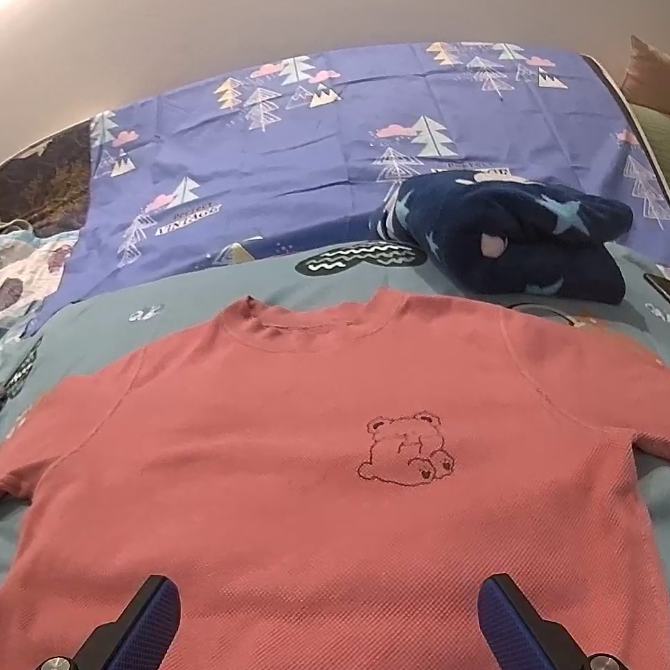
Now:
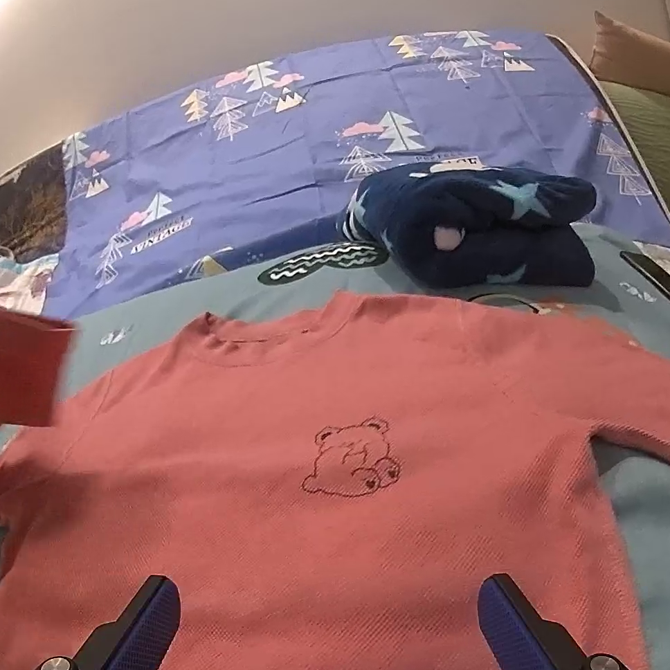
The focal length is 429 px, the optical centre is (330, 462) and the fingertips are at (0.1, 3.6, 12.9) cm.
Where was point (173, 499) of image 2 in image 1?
[218, 479]
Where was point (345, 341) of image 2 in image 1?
[391, 336]
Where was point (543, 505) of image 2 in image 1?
[588, 505]
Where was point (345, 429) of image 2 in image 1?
[398, 420]
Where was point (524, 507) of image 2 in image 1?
[571, 506]
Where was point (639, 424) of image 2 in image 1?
out of view
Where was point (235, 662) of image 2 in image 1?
[290, 643]
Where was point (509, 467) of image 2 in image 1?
[557, 468]
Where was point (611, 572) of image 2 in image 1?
[647, 570]
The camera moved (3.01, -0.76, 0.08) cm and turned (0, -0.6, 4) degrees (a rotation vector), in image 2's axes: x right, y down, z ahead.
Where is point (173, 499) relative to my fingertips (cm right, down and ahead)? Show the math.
Match in image 1: (218, 479)
Lens distortion: too large to triangulate
Depth ≈ 22.7 cm
Right of the camera ≈ -8.8 cm
Down from the camera ≈ 2.1 cm
Offset = (right, down, depth) − fingertips = (-8.8, 2.1, 22.7) − (0.1, 3.6, 12.9) = (-8.9, -1.5, 9.8) cm
Between the fingers? no
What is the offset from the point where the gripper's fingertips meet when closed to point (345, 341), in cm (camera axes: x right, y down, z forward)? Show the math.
Match in image 1: (391, 336)
Lens distortion: small
Without the rotation = (391, 336) rotated by (0, 0.6, -4) degrees = (387, 332)
Disparity in x = 387 − 345 = 42 px
Pixels from centre = 387 − 330 = 57 px
Depth = (focal length × move right − pixels from centre × move ahead) / disparity = (429 × 3.01 − 57 × 0.08) / 42 = (1291.29 − 4.56) / 42 = 1286.73 / 42 = 30.6 cm
Right of the camera ≈ 1.1 cm
Down from the camera ≈ -8.9 cm
Offset = (right, down, depth) − fingertips = (1.1, -8.9, 30.6) − (0.1, 3.6, 12.9) = (1.0, -12.5, 17.7) cm
Between the fingers? no
